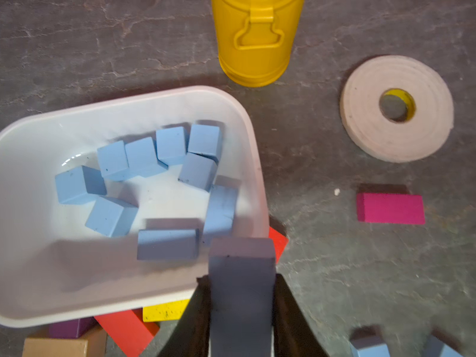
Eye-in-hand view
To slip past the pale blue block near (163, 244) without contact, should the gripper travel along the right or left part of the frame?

Right

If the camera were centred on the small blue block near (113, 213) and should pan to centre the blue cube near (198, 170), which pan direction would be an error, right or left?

Left

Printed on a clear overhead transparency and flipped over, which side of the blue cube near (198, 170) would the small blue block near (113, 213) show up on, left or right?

Right

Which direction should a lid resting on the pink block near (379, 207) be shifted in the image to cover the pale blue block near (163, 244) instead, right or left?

Left

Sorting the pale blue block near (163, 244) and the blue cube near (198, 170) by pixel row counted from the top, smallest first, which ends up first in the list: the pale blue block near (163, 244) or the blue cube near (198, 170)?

The blue cube

